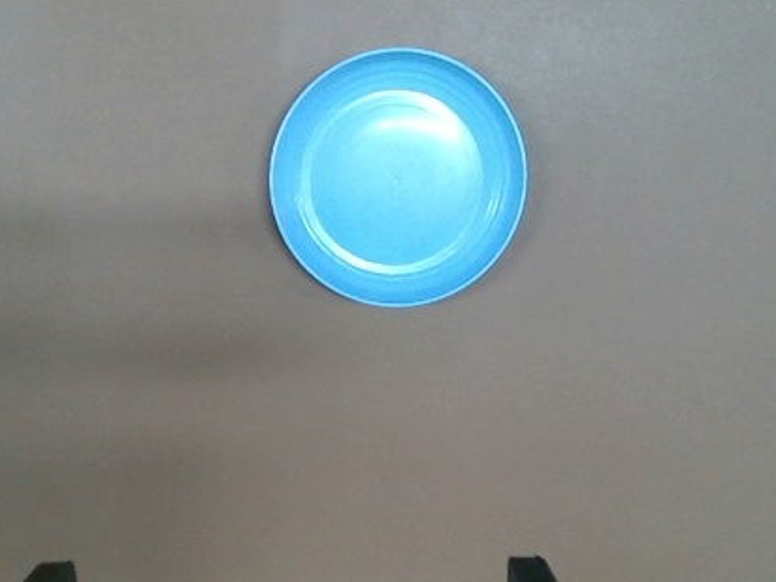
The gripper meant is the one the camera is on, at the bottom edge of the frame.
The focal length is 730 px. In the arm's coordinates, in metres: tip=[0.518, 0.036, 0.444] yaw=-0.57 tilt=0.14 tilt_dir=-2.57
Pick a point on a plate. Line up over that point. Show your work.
Plate: at (398, 161)
Where the gripper would land: (352, 252)
Error right in the image ≈ 0.036 m
Error up in the image ≈ 0.072 m
Image right, in the arm's axes = (cos(yaw), sin(yaw)) = (cos(-0.57), sin(-0.57)) = (0.842, -0.540)
Image up, in the arm's axes = (-sin(yaw), cos(yaw)) = (0.540, 0.842)
Move = error right × image right + error up × image up = 0.036 × (0.842, -0.540) + 0.072 × (0.540, 0.842) = (0.069, 0.041) m
New position = tip + move = (0.518, 0.036) + (0.069, 0.041) = (0.587, 0.077) m
Distance to move = √(0.069² + 0.041²) = 0.080 m
Lined up before the move (within 0.02 m)? 0.080 ≥ 0.02, so no
